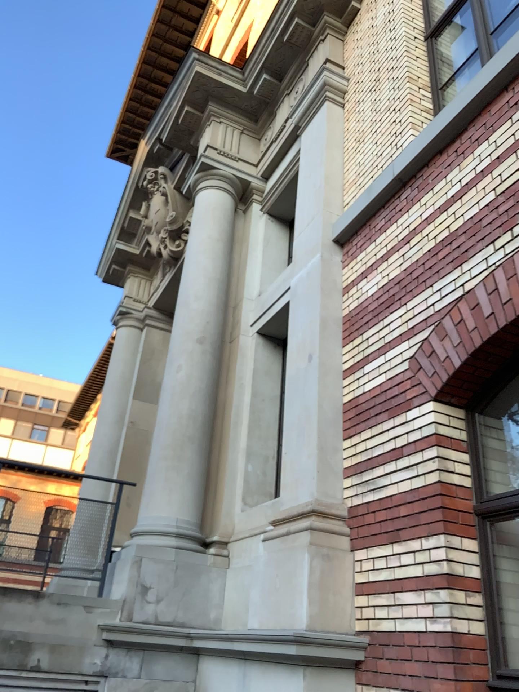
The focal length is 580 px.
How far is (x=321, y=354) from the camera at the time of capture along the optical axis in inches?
189

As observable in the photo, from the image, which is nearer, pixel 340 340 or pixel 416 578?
pixel 416 578

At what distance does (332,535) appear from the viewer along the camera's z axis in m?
3.88

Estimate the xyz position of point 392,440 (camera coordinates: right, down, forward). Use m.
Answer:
(0.89, 0.67, 3.83)

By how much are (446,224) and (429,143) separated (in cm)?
73

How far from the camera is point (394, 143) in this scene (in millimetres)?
4891

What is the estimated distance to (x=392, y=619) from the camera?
3.36 metres

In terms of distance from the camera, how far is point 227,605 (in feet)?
14.4

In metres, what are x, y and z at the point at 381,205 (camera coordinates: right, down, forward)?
(1.02, -1.11, 4.81)

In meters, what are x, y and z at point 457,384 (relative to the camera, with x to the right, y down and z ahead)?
(1.20, 0.27, 3.50)

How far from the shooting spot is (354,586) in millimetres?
3721

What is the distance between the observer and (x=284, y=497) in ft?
14.8

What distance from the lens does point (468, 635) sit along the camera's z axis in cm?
296

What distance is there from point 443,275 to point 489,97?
4.05 feet

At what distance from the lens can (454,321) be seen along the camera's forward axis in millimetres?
3553

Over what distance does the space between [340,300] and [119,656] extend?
134 inches

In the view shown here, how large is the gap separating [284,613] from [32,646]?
2047mm

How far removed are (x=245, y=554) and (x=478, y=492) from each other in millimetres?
2152

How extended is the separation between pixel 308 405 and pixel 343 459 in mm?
559
